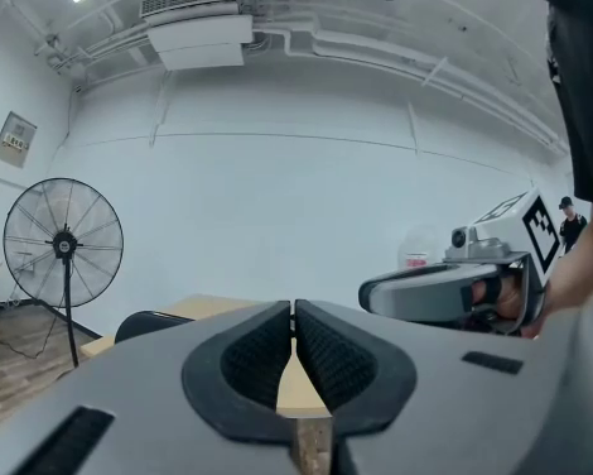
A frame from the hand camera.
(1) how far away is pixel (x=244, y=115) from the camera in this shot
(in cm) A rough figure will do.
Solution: 157
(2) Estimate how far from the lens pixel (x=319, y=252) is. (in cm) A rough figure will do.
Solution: 157
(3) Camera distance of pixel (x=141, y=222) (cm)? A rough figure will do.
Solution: 148
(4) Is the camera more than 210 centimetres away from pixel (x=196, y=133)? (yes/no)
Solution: no
